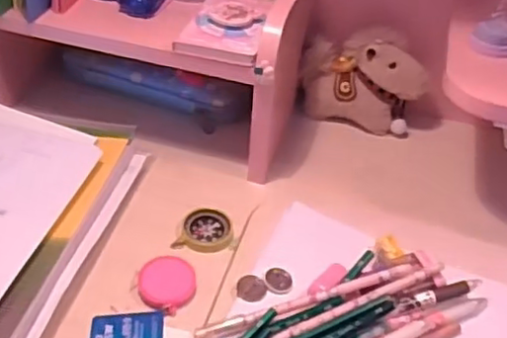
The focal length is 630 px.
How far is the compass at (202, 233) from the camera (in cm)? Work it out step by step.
Endpoints: (174, 240), (233, 240)
Physical size ~ 5.2 cm
Apparent size = 233 - 174 = 59 px
Depth = focal length * physical size / apparent size = 630 * 5.2 / 59 = 55.5 cm
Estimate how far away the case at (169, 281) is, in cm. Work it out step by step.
Endpoints: (136, 284), (196, 284)
Physical size ~ 4.8 cm
Apparent size = 196 - 136 = 60 px
Depth = focal length * physical size / apparent size = 630 * 4.8 / 60 = 50.4 cm
